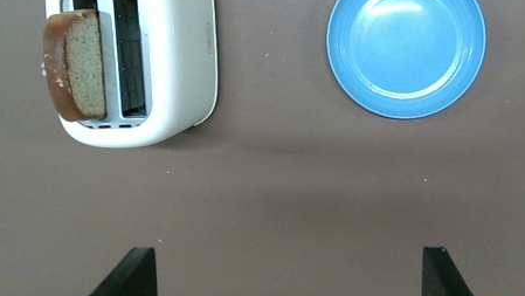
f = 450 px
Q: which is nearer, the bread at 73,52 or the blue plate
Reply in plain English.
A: That would be the bread.
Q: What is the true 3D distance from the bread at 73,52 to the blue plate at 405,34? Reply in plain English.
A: Roughly 37.6cm in a straight line.
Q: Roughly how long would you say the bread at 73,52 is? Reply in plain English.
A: Estimated 9.9cm.
